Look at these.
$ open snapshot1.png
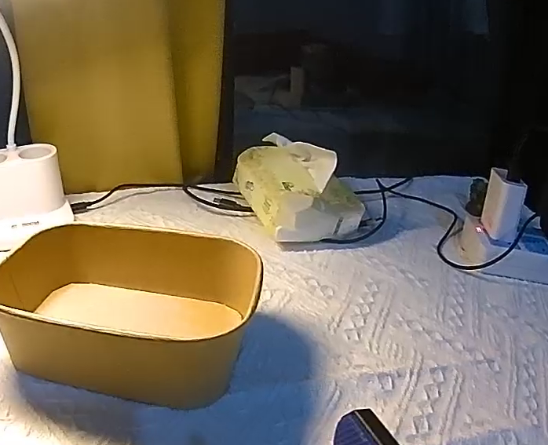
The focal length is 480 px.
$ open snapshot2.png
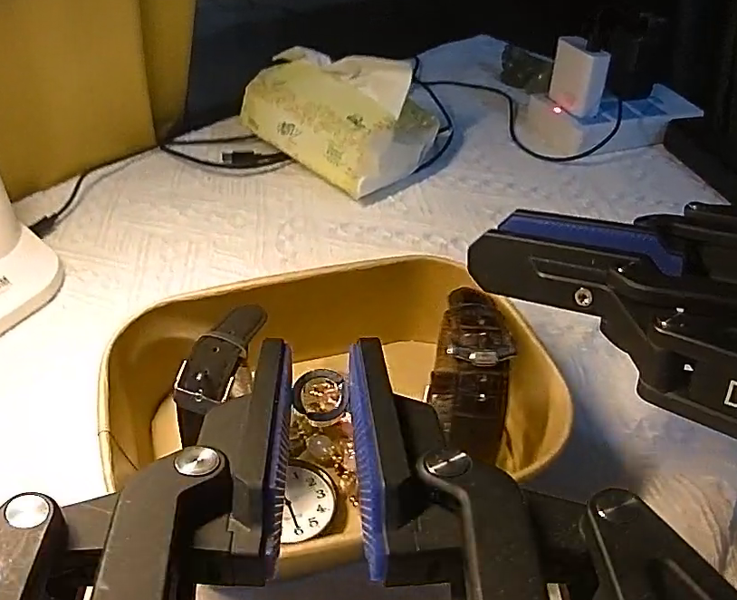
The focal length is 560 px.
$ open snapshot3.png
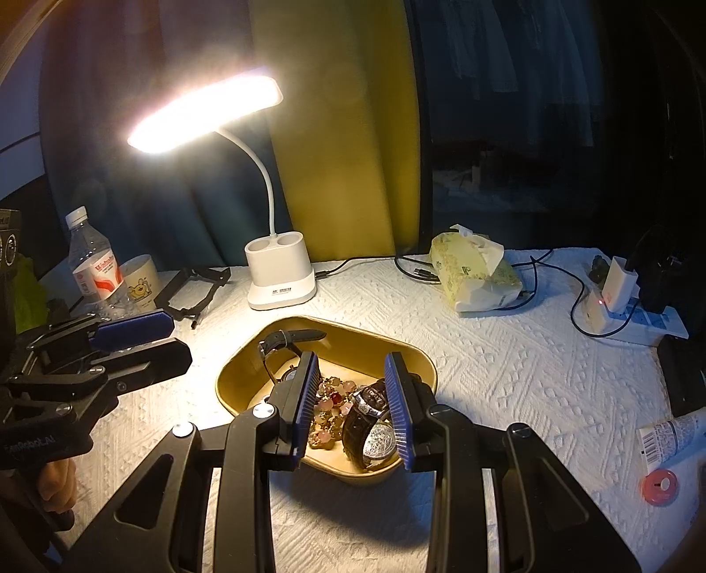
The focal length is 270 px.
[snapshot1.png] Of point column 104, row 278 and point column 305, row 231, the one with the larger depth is point column 305, row 231.
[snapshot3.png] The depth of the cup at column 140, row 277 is 36.4 centimetres.
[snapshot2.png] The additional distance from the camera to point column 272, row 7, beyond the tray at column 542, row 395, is 25.5 centimetres.
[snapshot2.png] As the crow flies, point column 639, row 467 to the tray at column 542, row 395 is 7.5 centimetres.
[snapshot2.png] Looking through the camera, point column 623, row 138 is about 43.5 centimetres away.
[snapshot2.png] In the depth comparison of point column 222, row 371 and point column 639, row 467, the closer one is point column 222, row 371.
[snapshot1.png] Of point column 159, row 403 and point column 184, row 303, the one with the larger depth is point column 184, row 303.
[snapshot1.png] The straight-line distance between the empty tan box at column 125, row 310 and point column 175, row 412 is 9.8 centimetres.
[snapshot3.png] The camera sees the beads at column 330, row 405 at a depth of 20.4 centimetres.
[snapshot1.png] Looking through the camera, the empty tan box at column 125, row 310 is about 32.0 centimetres away.
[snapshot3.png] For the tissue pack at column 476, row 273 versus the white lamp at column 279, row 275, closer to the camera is the tissue pack.
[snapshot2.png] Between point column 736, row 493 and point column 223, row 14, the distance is 51.1 centimetres.
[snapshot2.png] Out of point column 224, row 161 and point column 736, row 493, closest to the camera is point column 736, row 493.
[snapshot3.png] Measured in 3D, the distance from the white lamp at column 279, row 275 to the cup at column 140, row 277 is 26.0 centimetres.
